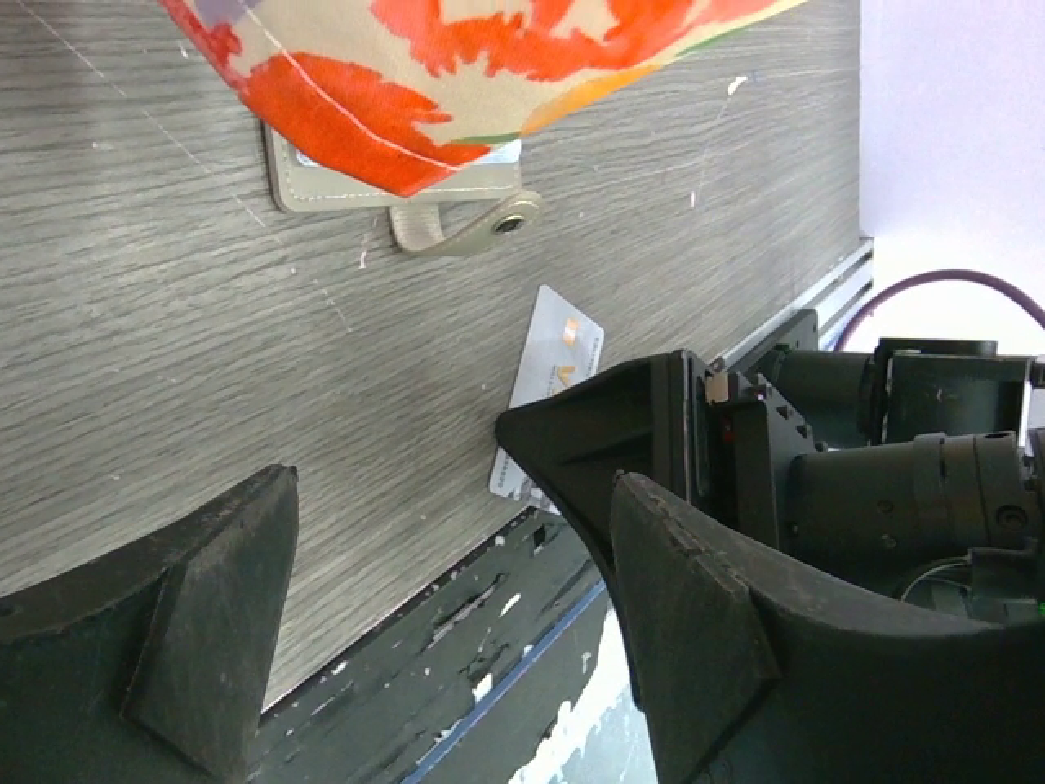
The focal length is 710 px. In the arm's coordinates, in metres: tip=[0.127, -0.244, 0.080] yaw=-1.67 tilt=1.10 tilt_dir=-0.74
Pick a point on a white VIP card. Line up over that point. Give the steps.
White VIP card: at (562, 350)
Spot straight below the gripper: (265, 449)
Offset right in the image ≈ 0.143 m
Offset up in the image ≈ 0.025 m
Image right, in the arm's axes = (cos(yaw), sin(yaw)) = (cos(-1.67), sin(-1.67)) = (-0.099, -0.995)
Image up, in the arm's axes = (-sin(yaw), cos(yaw)) = (0.995, -0.099)
Move = offset right × image right + offset up × image up = 0.143 × (-0.099, -0.995) + 0.025 × (0.995, -0.099) = (0.011, -0.145) m
Goal = tip + move = (0.127, -0.244) + (0.011, -0.145) = (0.138, -0.389) m
Length of the move = √(0.011² + (-0.145)²) = 0.145 m
Lined up to begin with (within 0.02 m)? 0.145 ≥ 0.02, so no
